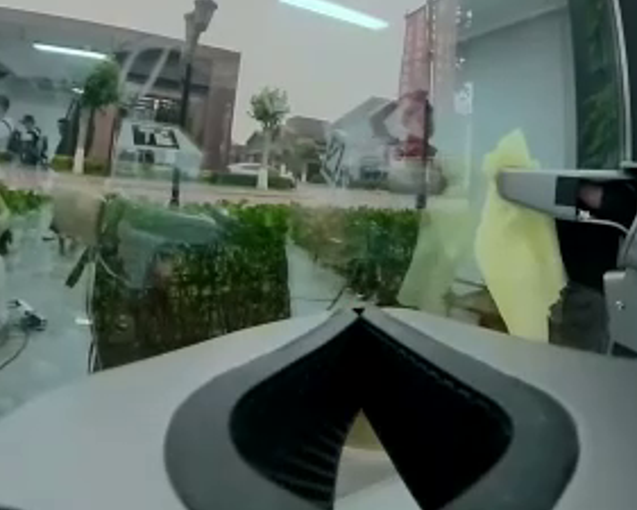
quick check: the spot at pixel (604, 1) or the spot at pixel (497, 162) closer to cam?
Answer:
spot at pixel (497, 162)
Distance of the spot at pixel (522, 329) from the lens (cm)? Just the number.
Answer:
25.7
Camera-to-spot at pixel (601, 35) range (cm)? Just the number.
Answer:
45.7
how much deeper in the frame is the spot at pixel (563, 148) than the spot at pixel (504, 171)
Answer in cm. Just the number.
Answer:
35.5
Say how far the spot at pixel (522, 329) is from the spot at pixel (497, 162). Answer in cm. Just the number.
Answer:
13.7
